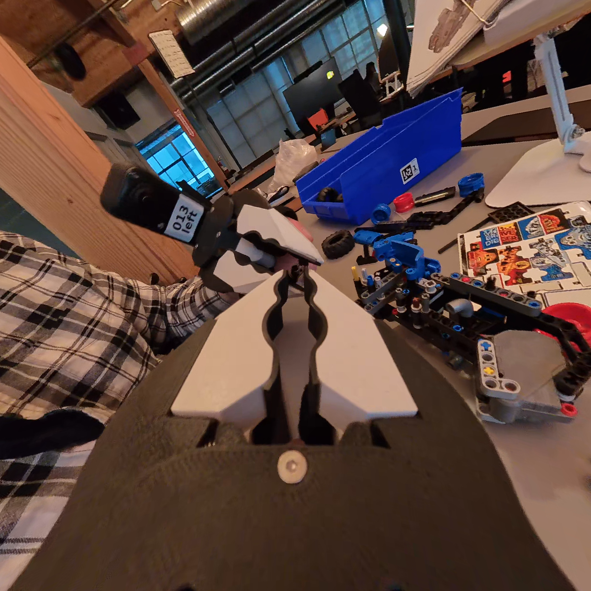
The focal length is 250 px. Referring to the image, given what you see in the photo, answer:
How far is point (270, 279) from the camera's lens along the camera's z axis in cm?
12.1

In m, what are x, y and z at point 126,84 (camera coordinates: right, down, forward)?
(-2.988, -3.732, 4.380)

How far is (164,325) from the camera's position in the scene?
39.4cm

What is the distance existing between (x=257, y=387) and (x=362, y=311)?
52mm

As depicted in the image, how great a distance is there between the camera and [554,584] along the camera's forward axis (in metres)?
0.040

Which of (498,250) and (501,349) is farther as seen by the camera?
(498,250)

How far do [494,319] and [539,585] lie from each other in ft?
0.547

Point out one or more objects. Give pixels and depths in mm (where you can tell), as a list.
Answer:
- plaid sleeve (64, 303): 265 mm
- small black pin (295, 271): 150 mm
- sticker sheet (527, 243): 244 mm
- black tyre (337, 244): 409 mm
- red wheel (569, 316)
- blue bin (400, 172): 459 mm

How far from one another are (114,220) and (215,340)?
703mm

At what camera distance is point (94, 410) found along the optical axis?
20.9 centimetres

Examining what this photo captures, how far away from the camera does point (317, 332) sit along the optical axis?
0.103m

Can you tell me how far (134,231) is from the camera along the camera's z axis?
634 mm

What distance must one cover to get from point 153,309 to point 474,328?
40.5 centimetres

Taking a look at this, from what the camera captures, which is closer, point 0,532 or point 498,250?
point 0,532

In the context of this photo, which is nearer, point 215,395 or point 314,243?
point 215,395

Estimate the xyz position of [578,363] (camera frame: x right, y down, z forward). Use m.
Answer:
(0.143, 0.034, 0.125)

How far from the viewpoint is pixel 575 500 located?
120mm

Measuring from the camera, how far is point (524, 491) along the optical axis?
13.1 cm
